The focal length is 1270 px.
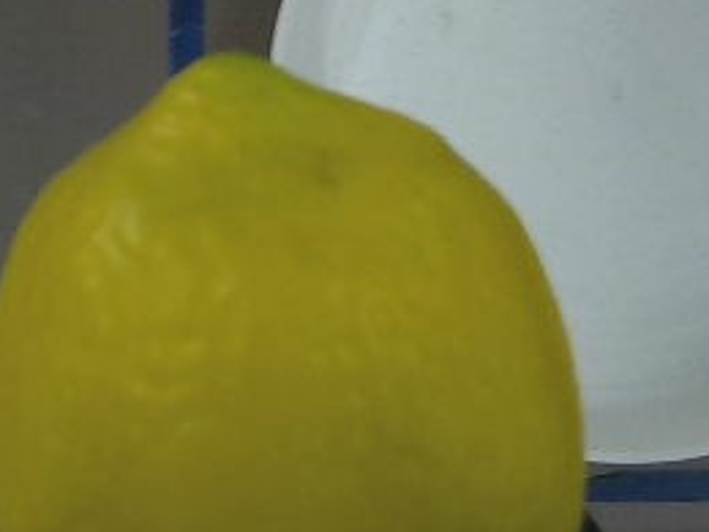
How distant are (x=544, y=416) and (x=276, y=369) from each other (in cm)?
3.2

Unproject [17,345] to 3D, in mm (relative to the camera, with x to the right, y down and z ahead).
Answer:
(-36, 9, 133)

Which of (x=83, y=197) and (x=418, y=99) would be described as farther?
(x=418, y=99)

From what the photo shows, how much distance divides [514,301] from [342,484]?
0.033m

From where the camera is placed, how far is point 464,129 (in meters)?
0.362

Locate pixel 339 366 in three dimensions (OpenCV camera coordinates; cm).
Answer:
(-0.2, 0.9, 12.2)

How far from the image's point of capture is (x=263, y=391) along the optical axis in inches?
4.75

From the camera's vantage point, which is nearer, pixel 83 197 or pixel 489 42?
pixel 83 197

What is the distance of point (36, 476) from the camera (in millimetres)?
128

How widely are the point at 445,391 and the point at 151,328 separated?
29 millimetres

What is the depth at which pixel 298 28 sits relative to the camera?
1.082 ft

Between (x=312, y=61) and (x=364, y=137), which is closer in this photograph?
(x=364, y=137)

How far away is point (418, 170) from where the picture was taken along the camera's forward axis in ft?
0.464

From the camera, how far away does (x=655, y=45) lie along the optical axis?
36.4 cm

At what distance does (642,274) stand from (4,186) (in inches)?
7.28

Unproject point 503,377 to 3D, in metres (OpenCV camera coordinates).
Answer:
(0.015, 0.011, 0.132)

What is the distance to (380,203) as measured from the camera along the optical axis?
0.423 feet

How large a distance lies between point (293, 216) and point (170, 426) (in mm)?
23

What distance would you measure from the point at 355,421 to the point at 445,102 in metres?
0.244

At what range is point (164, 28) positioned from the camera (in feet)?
1.131

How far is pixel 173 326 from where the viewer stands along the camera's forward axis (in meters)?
0.120
